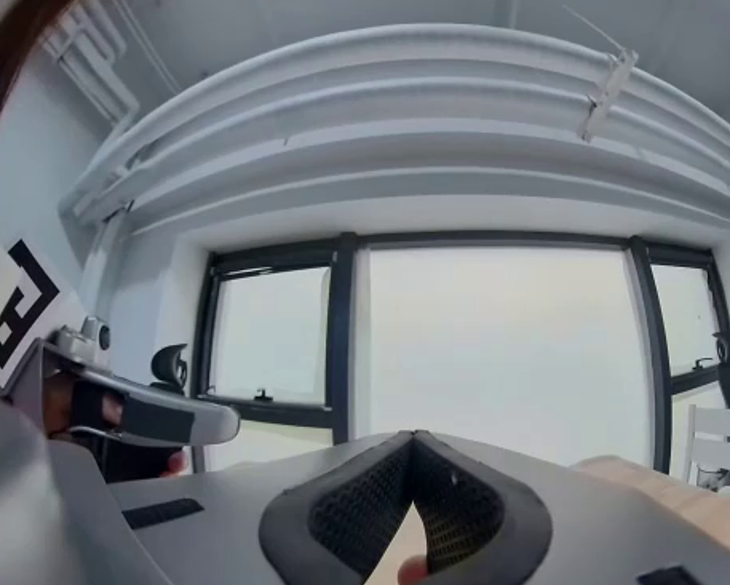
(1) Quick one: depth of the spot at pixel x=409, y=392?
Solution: Approximately 104.4 centimeters
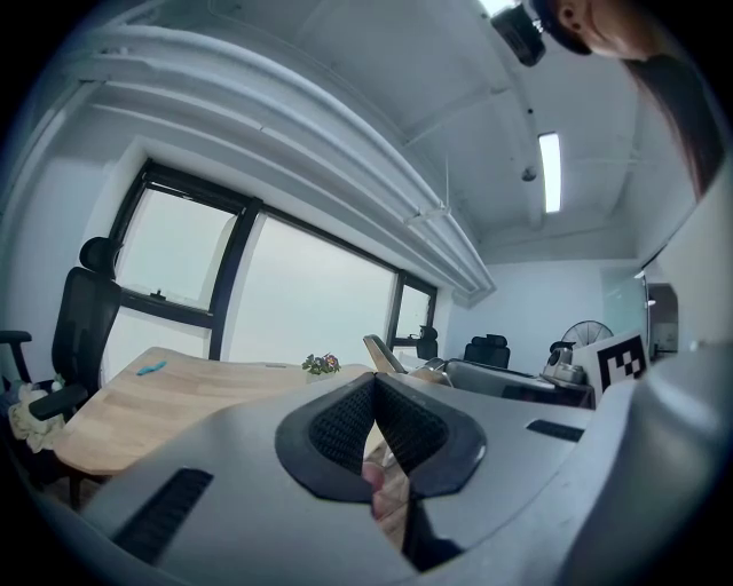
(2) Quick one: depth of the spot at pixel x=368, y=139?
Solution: Approximately 71.5 centimeters
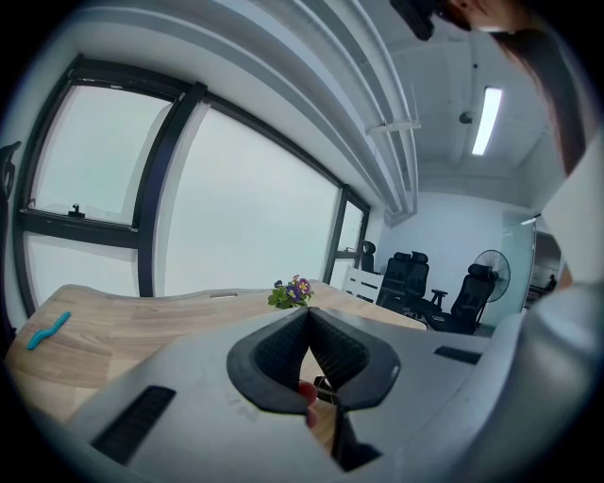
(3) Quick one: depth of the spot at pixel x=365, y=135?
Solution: Approximately 101.2 centimeters
